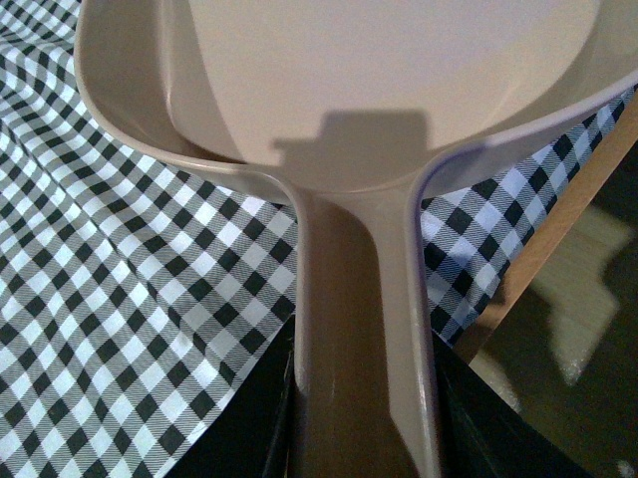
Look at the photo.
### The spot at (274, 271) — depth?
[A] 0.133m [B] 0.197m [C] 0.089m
[B]

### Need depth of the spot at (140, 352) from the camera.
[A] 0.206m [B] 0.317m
[A]

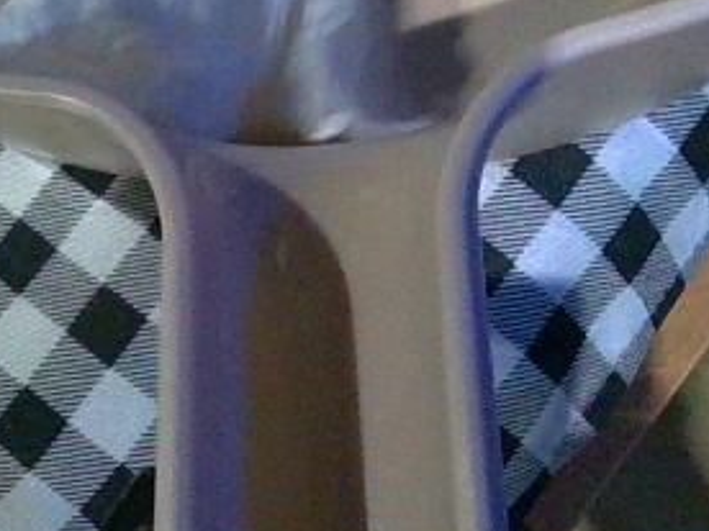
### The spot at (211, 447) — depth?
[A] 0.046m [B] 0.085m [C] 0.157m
[B]

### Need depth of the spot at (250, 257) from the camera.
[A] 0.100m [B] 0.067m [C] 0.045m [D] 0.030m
[A]

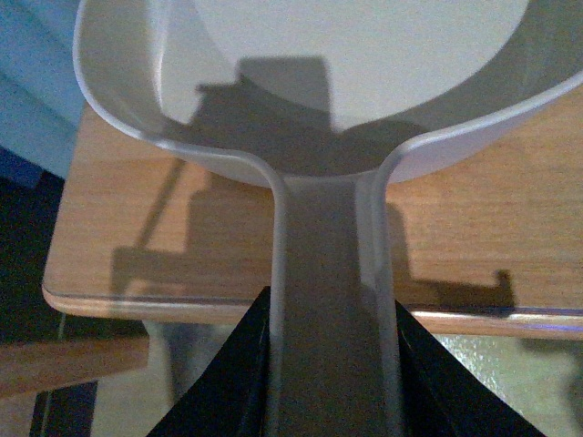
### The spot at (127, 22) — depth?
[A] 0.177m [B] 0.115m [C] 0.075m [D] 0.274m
[A]

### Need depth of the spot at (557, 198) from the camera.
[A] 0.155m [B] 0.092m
[A]

